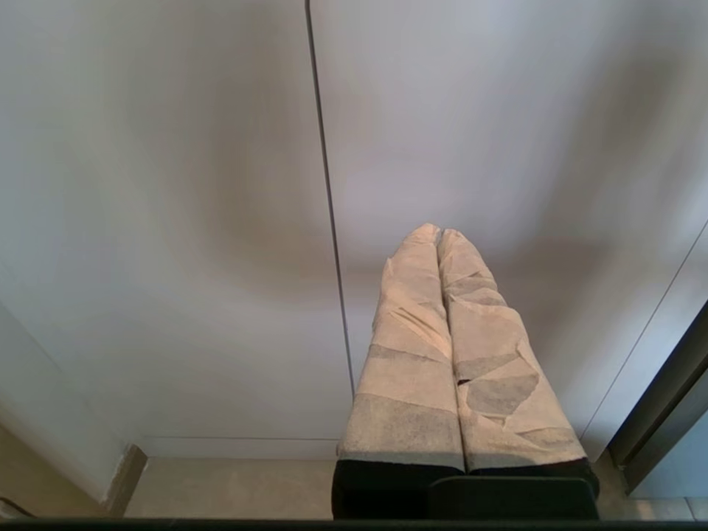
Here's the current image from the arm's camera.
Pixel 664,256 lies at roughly 0.559 metres from the camera.
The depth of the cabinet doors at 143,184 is 0.522 metres.
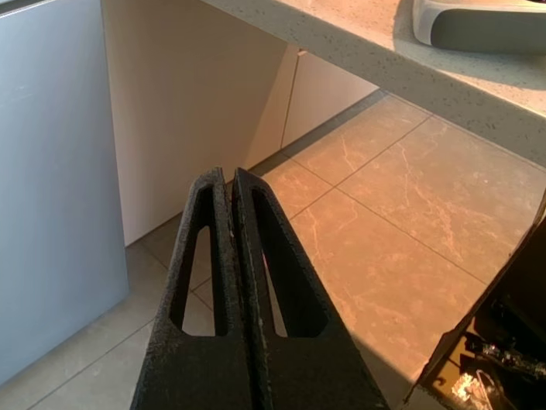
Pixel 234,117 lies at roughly 1.203 metres from the camera.
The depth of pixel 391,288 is 1.293 metres.
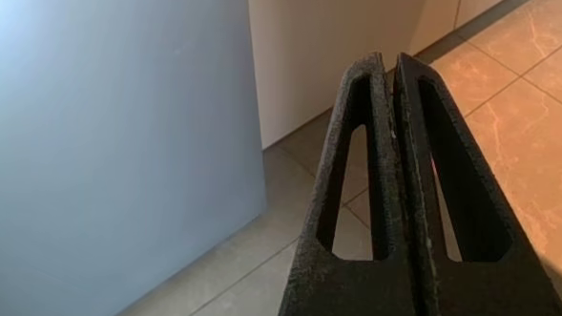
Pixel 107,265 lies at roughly 1.004 metres from the camera.
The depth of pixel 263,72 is 1.065 metres.
